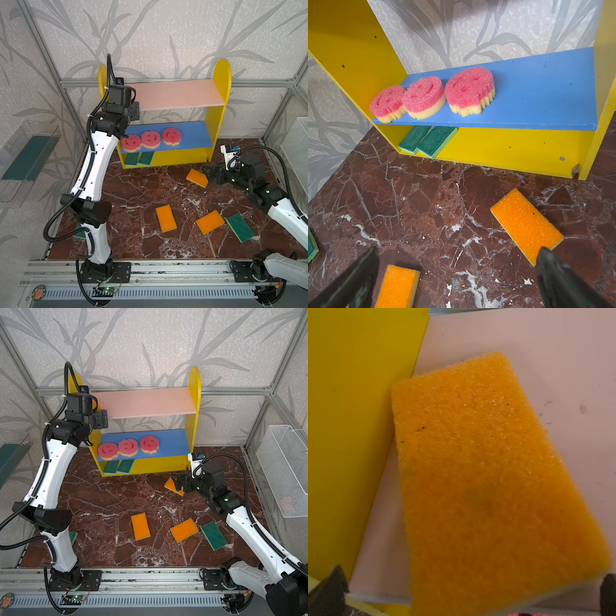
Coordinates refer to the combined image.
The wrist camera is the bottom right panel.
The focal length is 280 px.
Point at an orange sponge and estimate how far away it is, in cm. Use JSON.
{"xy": [488, 486], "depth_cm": 11.2}
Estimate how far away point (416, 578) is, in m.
0.097
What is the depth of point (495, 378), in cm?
14.7
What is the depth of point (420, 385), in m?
0.152
